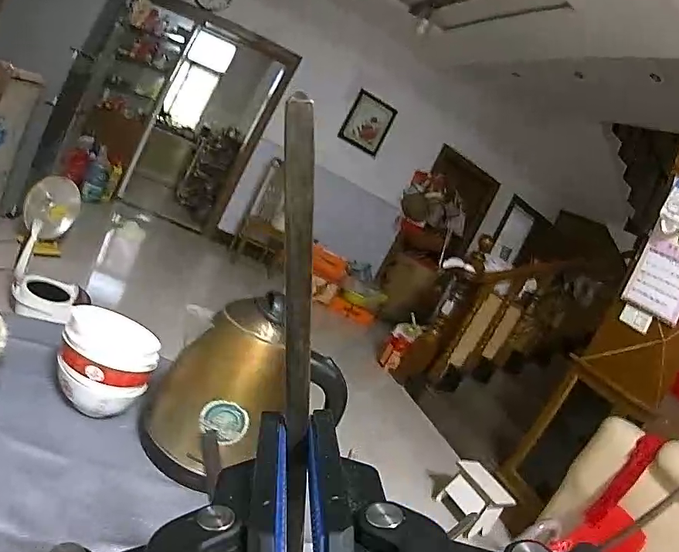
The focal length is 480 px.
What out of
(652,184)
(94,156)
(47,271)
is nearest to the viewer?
(47,271)

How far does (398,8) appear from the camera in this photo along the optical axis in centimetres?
381.6

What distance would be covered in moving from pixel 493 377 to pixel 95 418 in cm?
317.4

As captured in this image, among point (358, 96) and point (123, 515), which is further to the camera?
point (358, 96)

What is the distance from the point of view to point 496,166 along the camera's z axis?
542.1 cm

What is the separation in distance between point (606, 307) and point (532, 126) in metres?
2.76

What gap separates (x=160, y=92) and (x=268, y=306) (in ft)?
13.95

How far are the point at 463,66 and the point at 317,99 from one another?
1.68 meters

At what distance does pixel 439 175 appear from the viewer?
5.21 meters

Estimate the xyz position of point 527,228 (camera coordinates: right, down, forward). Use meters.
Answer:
(2.476, -0.644, 5.895)

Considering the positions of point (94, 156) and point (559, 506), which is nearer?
point (559, 506)

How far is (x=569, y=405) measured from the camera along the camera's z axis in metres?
2.21

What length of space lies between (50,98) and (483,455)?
10.506ft

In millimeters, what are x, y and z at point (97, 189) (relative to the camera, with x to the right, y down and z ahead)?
(-2031, -763, 3618)

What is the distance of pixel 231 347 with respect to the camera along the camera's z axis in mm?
479

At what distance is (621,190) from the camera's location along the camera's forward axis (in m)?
5.04

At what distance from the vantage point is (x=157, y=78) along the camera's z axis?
398.1 cm

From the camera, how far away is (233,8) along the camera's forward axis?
3935 mm

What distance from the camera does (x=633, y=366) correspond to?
6.138 ft

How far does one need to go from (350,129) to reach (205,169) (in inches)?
61.19

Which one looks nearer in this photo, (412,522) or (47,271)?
(412,522)

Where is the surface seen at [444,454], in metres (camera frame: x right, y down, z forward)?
(0.620, 1.007, 2.542)

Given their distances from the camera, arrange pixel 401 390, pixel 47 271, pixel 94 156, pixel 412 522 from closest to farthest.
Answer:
pixel 412 522, pixel 47 271, pixel 401 390, pixel 94 156
